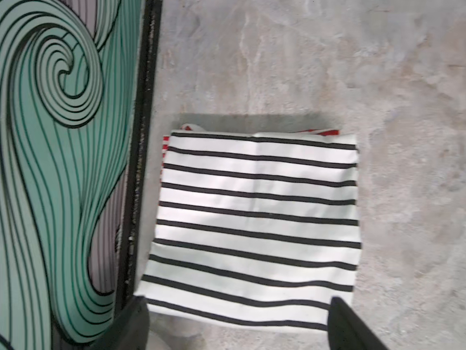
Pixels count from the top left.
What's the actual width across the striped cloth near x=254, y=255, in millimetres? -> about 199 millimetres
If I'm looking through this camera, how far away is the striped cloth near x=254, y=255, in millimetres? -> about 261 millimetres
